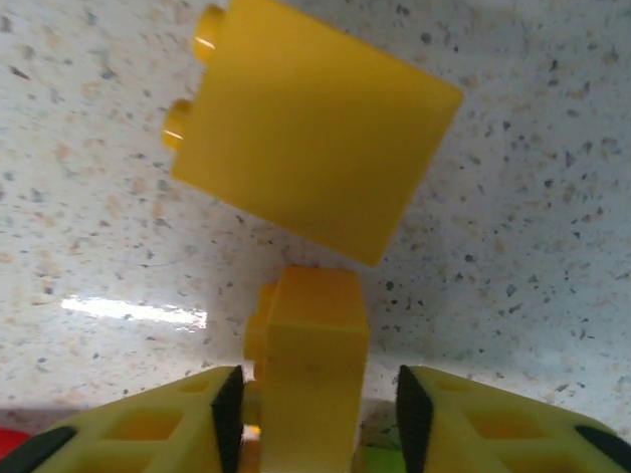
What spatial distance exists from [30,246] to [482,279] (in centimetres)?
11.8

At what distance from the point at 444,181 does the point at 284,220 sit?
47 mm

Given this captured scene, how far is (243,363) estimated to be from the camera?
109mm

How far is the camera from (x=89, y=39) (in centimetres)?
8.9

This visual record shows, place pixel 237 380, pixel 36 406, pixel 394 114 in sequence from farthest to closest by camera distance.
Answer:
pixel 36 406
pixel 237 380
pixel 394 114

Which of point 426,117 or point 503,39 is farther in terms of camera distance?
point 503,39

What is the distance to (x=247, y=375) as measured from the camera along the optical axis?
4.32 inches

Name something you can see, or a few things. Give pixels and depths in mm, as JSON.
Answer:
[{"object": "upright yellow brick", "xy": [311, 367], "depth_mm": 73}]

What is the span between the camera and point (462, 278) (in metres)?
0.101

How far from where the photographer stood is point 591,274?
10.0cm

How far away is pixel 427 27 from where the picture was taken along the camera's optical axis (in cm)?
8.6

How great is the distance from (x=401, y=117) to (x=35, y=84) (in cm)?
8.6

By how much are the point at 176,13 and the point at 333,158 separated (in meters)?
0.055

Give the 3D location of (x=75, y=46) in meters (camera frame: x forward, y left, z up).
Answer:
(0.089, 0.055, 0.043)

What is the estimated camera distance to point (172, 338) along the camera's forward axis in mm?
108

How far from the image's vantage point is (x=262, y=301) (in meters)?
0.094

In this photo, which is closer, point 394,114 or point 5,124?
point 394,114

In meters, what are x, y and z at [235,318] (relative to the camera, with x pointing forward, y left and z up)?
(0.105, 0.021, -0.022)
